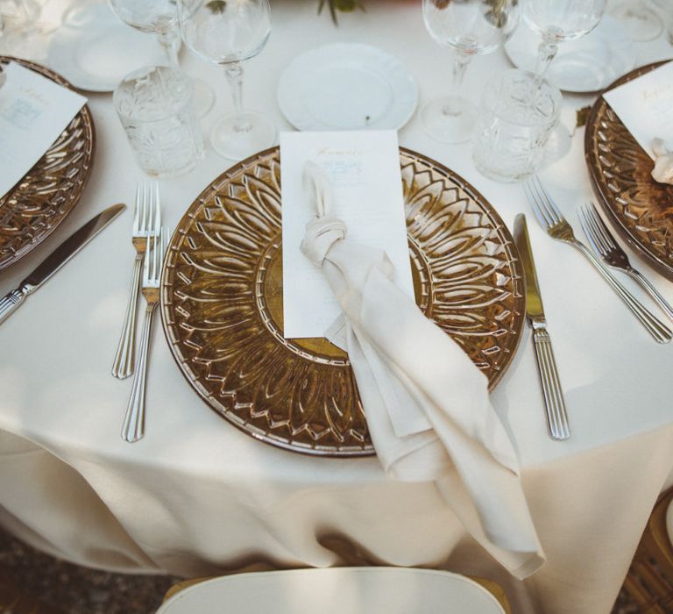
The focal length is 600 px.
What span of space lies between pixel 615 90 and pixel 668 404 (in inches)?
16.8

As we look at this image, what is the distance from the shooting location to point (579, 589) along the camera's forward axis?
750mm

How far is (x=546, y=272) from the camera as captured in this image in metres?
0.70

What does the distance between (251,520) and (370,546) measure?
146 mm

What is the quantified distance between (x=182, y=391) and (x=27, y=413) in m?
0.15

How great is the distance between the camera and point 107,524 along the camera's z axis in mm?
857

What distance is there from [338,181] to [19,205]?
0.38 m

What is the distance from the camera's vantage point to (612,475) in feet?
2.03

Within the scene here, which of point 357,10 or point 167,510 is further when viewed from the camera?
point 357,10

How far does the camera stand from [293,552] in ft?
2.26

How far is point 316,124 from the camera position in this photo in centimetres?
82

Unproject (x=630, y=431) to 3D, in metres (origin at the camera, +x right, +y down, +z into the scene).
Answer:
(0.29, 0.12, 0.59)

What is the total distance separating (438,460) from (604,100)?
0.55 meters

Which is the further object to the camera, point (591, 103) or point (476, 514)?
point (591, 103)

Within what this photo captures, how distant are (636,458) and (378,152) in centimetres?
45

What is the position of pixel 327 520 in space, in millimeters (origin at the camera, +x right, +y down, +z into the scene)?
(-10, 230, 646)

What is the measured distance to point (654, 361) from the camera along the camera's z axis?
63 cm

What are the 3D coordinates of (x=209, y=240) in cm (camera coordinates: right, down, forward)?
(-14, -8, 68)

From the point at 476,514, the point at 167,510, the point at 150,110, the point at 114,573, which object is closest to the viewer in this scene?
the point at 476,514

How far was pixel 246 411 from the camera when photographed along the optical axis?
57 cm

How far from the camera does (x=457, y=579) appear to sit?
697 millimetres

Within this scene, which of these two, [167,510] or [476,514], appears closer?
[476,514]

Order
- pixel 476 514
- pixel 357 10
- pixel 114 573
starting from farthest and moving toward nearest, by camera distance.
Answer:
1. pixel 114 573
2. pixel 357 10
3. pixel 476 514
